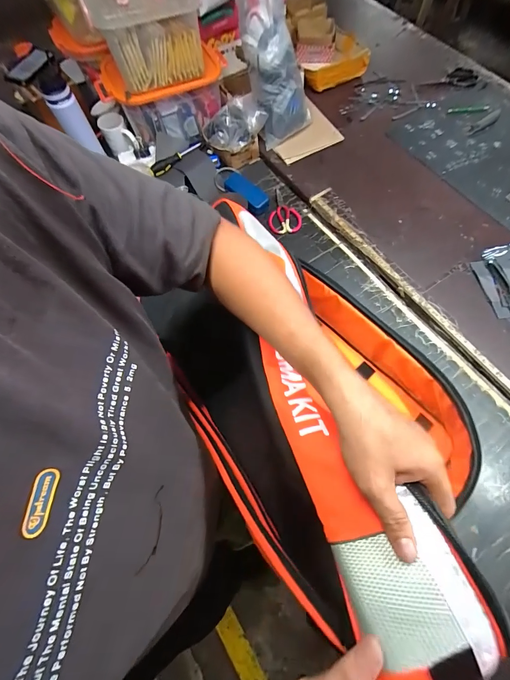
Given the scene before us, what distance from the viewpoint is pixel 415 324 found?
0.780 metres

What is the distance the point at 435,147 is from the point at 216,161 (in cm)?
72.2

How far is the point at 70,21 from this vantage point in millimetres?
996

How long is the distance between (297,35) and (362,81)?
0.307m

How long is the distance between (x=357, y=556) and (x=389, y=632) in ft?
0.182

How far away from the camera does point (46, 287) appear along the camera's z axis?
0.210 m

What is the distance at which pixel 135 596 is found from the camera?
259 mm

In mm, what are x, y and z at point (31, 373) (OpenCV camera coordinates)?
(-132, 20, 198)

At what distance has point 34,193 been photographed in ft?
0.659

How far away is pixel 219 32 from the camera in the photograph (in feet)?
3.820

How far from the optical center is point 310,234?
91.3 centimetres

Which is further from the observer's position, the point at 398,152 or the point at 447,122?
the point at 447,122

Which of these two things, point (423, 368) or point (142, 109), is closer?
point (423, 368)

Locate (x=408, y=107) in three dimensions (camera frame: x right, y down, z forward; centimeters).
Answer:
(55.0, -82.1, 105.8)

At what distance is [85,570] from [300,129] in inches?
47.04

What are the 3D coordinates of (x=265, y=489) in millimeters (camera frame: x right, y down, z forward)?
(23, 256, 533)

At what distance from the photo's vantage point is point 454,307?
77.8cm

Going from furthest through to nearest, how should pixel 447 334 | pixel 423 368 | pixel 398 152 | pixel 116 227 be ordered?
pixel 398 152, pixel 447 334, pixel 423 368, pixel 116 227

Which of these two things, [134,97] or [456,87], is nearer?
[134,97]

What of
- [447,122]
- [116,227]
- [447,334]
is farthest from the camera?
[447,122]

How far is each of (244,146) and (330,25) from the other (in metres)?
0.632

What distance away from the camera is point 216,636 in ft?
3.859

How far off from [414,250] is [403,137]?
474 millimetres
